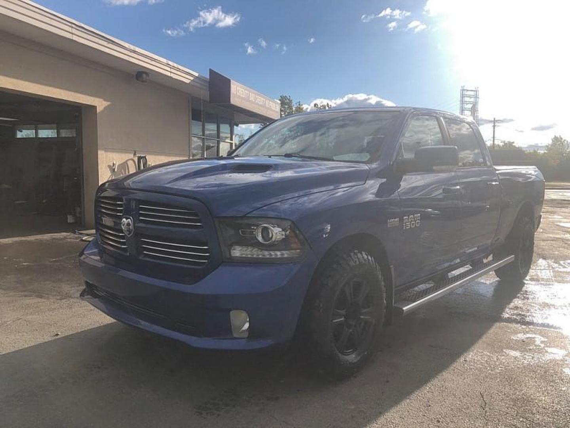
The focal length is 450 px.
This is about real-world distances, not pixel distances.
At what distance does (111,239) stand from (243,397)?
1446mm

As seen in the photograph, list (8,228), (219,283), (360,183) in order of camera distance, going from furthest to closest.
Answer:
(8,228) → (360,183) → (219,283)

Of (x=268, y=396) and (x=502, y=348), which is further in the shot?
(x=502, y=348)

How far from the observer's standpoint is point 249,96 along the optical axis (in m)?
13.8

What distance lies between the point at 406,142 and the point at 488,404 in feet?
7.01

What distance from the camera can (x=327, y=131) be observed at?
4.12 meters

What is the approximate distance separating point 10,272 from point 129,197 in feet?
14.6

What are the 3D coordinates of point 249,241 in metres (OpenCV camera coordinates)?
(-0.20, 0.16, 2.62)

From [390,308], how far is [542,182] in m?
4.37

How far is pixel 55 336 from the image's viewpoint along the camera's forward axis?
3959mm

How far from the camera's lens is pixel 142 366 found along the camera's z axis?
3.34m

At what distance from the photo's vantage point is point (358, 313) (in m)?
3.18

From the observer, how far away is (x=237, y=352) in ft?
8.53

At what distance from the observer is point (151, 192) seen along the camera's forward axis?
2.89 meters

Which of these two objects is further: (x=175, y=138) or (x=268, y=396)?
(x=175, y=138)

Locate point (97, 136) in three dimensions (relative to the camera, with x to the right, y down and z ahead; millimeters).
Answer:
(-4203, -1744, 10125)

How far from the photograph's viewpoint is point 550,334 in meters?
4.21

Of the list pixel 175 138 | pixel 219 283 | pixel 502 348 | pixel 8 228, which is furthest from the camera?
pixel 175 138

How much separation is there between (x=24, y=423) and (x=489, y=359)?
3.32m

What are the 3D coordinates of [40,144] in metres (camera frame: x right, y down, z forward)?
(-7.29, -2.08, 13.44)

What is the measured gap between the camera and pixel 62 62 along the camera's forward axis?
359 inches

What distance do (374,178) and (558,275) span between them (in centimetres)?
477

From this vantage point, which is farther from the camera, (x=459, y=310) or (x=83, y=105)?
(x=83, y=105)
